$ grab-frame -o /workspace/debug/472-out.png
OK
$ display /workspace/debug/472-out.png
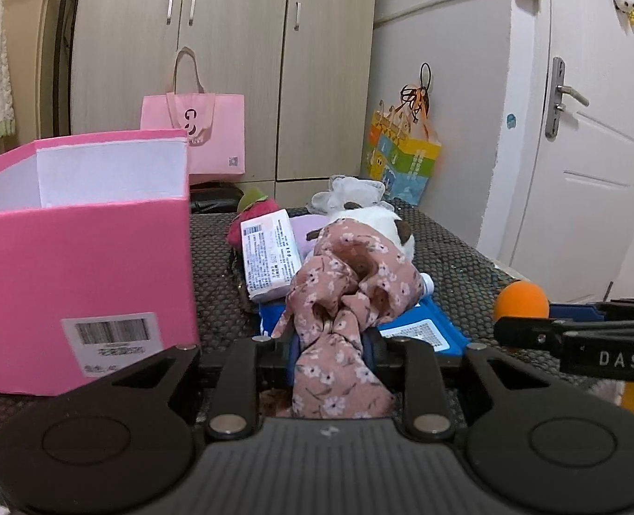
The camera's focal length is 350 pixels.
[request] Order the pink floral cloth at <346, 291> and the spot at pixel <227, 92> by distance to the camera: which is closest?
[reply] the pink floral cloth at <346, 291>
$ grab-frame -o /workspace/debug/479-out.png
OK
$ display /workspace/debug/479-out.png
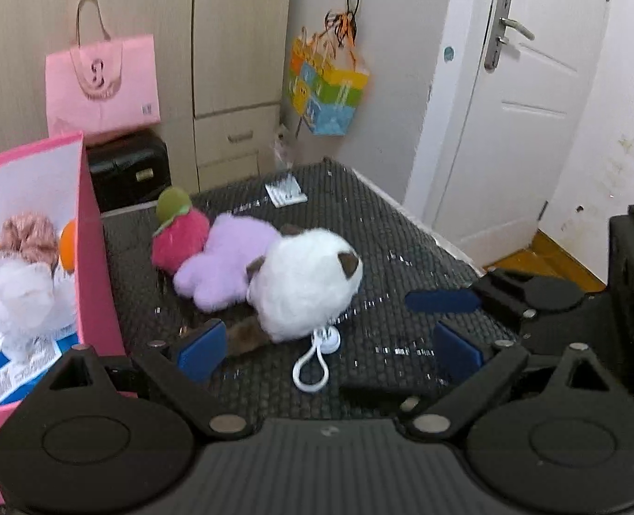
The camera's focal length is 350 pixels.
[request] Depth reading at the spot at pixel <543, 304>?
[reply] 183mm
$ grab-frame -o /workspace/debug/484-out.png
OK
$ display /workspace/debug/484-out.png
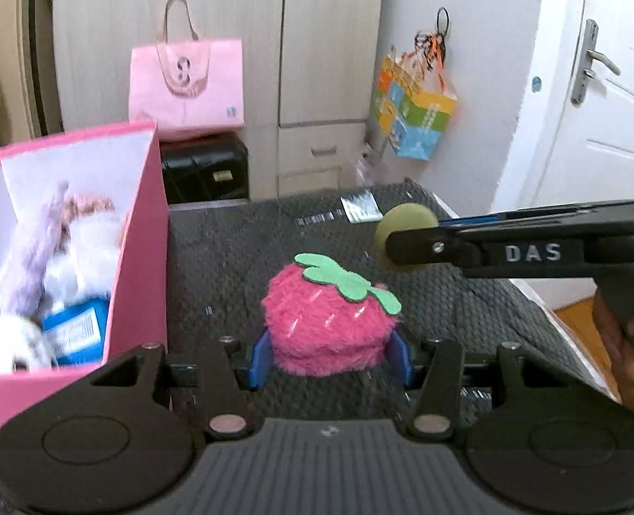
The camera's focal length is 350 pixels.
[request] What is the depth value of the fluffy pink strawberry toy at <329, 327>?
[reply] 131mm
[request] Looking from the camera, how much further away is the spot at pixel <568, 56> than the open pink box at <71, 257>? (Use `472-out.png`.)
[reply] 501mm
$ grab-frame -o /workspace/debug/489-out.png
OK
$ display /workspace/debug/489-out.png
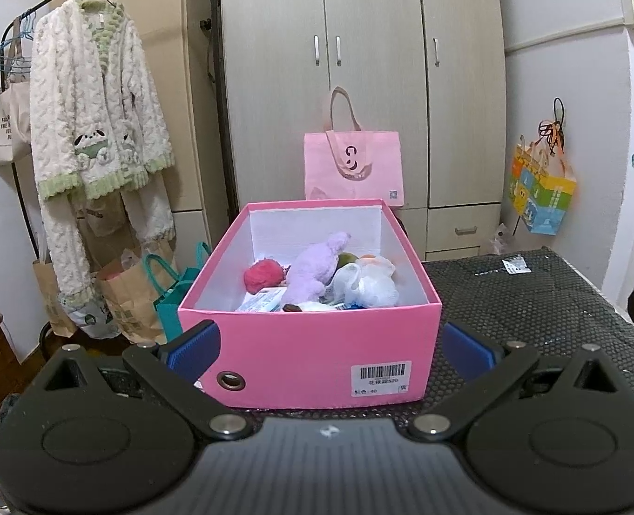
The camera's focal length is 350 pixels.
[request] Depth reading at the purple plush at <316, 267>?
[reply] 393mm
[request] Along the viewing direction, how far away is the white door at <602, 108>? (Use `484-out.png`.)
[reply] 616mm
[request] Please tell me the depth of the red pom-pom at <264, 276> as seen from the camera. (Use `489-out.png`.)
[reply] 456mm
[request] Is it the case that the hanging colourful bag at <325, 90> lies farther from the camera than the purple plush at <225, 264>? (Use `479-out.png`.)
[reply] yes
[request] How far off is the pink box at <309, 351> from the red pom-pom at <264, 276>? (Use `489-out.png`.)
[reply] 213mm
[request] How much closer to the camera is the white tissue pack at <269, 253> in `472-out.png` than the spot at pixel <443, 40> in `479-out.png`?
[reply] 337mm
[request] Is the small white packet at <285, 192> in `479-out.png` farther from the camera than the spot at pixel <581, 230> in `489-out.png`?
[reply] no
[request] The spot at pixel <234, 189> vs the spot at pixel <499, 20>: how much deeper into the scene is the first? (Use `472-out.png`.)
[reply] 409mm
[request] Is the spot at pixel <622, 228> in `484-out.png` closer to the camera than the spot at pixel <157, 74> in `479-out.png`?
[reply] yes
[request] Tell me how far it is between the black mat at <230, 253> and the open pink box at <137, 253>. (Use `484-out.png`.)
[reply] 146mm
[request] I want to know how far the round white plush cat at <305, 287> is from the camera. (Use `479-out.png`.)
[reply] 229mm
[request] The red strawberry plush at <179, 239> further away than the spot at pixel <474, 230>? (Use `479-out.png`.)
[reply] no
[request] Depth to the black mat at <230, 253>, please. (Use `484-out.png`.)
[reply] 325mm
